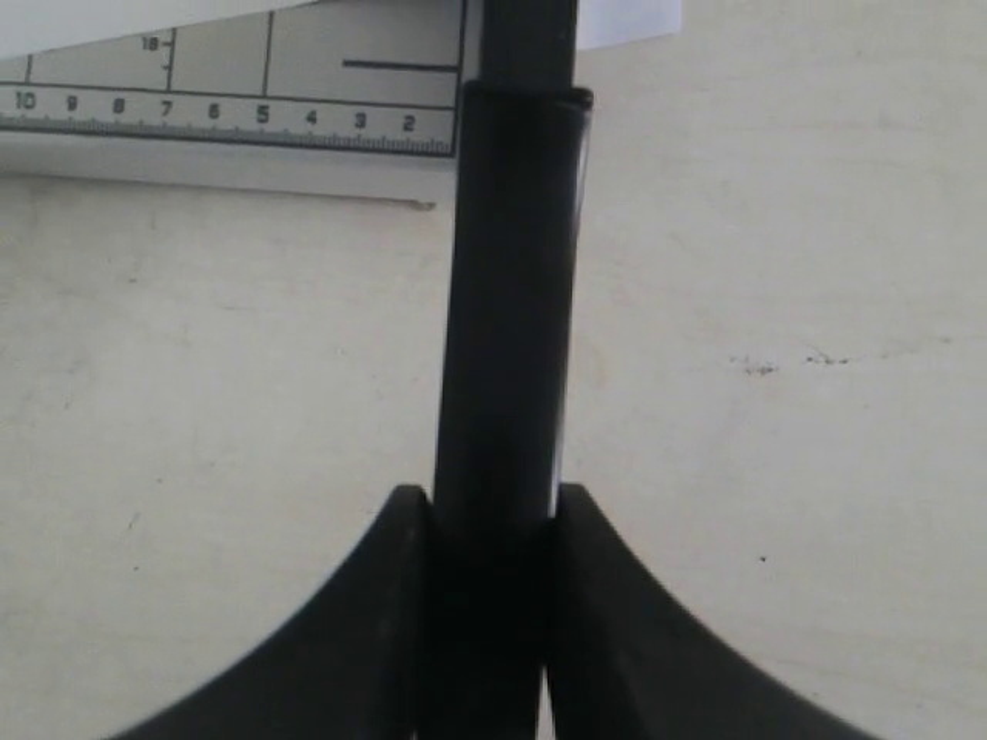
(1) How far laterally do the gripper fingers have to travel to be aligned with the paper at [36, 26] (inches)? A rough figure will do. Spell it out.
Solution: four inches left
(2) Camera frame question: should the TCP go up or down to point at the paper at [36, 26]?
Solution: up
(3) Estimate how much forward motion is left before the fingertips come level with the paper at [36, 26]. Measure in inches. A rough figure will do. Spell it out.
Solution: three inches
